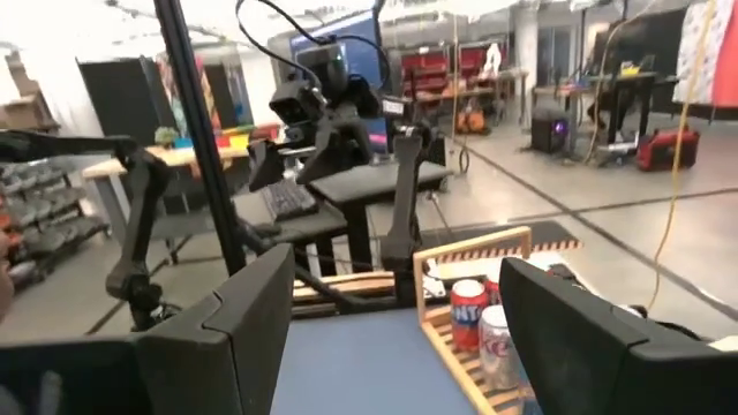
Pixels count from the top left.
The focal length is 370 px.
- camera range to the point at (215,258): 3.4 m
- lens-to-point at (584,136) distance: 5.0 m
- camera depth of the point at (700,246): 2.5 m
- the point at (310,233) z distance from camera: 1.2 m
